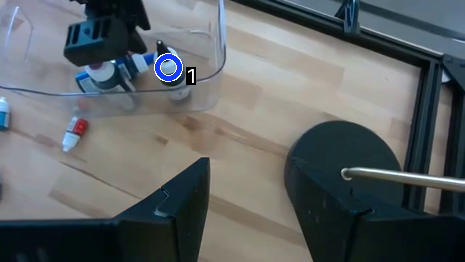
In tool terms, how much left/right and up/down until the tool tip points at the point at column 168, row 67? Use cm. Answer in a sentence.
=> Jog 9.0 centimetres left and 2.5 centimetres up.
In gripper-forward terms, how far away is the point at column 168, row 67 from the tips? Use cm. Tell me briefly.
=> 20.8 centimetres or so.
